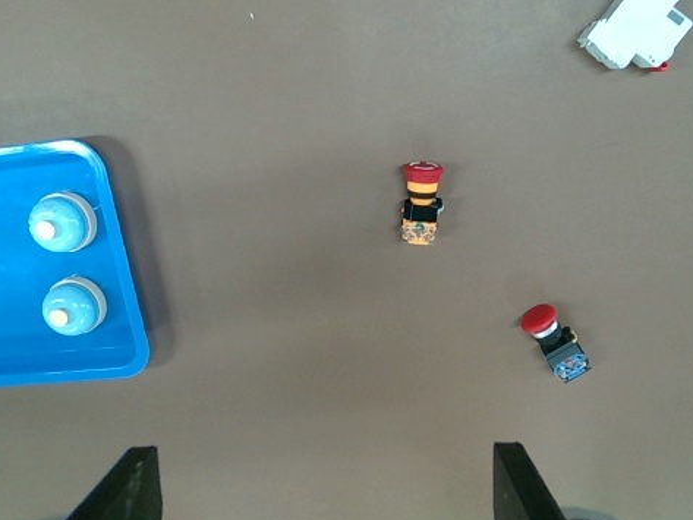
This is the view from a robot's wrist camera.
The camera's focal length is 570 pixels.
Could you estimate how far the surface at [210, 163] is from the camera? Give it in inches. Roughly is fine.
Answer:
The camera is 23 in from the surface at [210, 163].
Estimate how far the surface at [210, 163] lies from the surface at [642, 403] in the physical scene. Give it in inches. Roughly is fine.
Answer:
It comes to 21 in.
What distance is the surface at [216, 170] from the camera at? Give it in inches. Roughly is fine.
Answer:
Maybe 23 in.
What depth does the camera see the surface at [585, 106] at? Give it in inches. Roughly is fine.
Answer:
21 in from the camera.
What's the z-distance of the surface at [135, 28] from the camera? Give it in inches. Roughly is fine.
Answer:
The surface at [135, 28] sits about 22 in away.
If I drew a straight line from the surface at [216, 170] to the surface at [585, 106], how long would it be? Give it in inches. Roughly is fine.
Answer:
Just about 15 in.
i need the depth for the surface at [98, 164]
Give it in inches. Roughly is fine.
Answer:
About 22 in.
